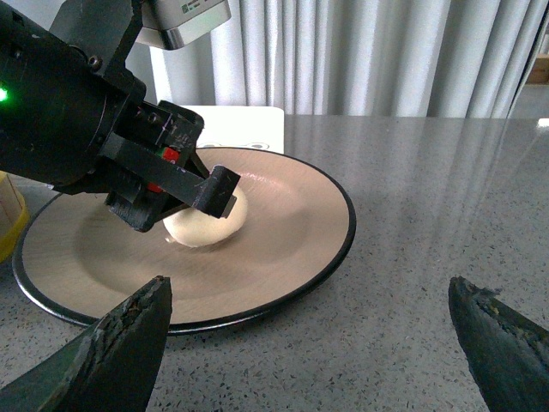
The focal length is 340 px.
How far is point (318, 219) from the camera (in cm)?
25.5
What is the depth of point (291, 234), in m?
0.27
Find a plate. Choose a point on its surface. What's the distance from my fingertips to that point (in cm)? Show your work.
Where the fingertips would meet: pixel (301, 286), depth ≈ 10.0 cm
Plate: pixel (81, 261), depth ≈ 22.2 cm
Ahead = object depth − fingertip depth = 22.2 − 10.0 = 12.2 cm
Right of the fingertips ≈ -13.5 cm
Down from the fingertips ≈ 1.1 cm
Distance = √(ahead² + right² + down²) = √(12.2² + (-13.5)² + 1.1²) = 18.2 cm
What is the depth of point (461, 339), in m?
0.09
